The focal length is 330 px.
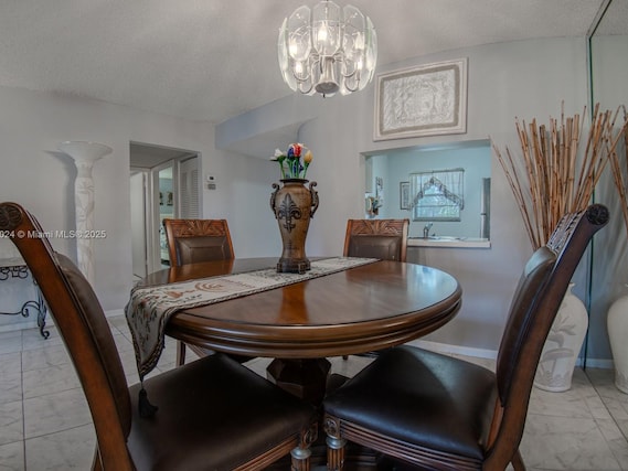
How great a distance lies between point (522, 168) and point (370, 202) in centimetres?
136

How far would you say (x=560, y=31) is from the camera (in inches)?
88.6

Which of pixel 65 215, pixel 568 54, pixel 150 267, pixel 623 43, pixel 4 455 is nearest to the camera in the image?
pixel 4 455

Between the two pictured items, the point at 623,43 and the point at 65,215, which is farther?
the point at 65,215

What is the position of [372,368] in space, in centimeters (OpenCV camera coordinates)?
(21, 47, 115)

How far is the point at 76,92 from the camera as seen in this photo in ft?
11.1

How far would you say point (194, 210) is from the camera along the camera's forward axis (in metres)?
4.76

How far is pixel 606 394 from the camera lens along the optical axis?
1.94m

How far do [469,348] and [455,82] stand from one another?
2.10 metres

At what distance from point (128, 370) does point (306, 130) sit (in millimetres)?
2651

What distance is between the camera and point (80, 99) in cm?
351

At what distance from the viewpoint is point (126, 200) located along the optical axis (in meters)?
3.86

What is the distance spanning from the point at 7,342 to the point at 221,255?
2318 millimetres

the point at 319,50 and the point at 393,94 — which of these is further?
the point at 393,94

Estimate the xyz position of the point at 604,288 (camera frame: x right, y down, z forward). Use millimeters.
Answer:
(2014, 368, 2235)

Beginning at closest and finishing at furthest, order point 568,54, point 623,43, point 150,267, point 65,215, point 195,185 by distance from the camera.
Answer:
point 623,43 → point 568,54 → point 65,215 → point 195,185 → point 150,267

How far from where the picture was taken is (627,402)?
1.74m

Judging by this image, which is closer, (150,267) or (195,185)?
(195,185)

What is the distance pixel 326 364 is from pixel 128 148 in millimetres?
3645

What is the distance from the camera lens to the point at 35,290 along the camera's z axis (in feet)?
11.0

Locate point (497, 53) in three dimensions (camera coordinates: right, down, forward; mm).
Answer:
(1384, -1374, 2442)

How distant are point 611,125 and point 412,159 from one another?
3.49 metres

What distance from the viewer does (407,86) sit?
2717 mm
